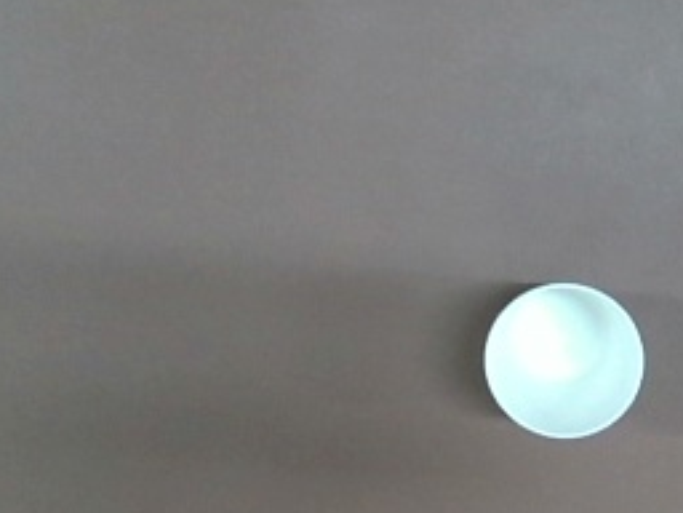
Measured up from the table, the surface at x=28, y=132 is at 0.0 in.
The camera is 22.6 in above the table.
